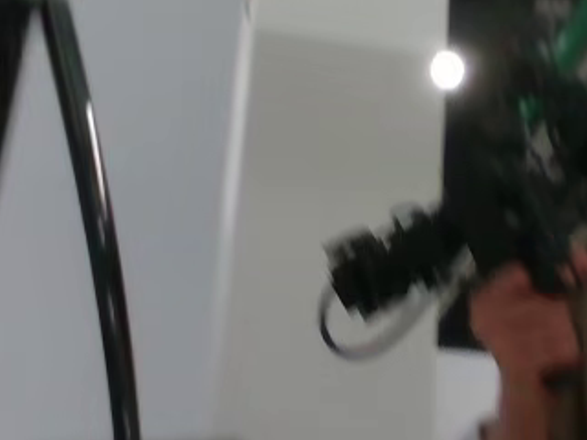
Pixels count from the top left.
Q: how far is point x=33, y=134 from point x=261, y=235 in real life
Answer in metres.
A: 0.99 m
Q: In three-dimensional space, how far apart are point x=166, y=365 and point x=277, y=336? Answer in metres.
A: 0.97 m
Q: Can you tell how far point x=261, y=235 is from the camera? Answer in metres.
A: 1.77 m
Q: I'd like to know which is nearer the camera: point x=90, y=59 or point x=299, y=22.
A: point x=90, y=59
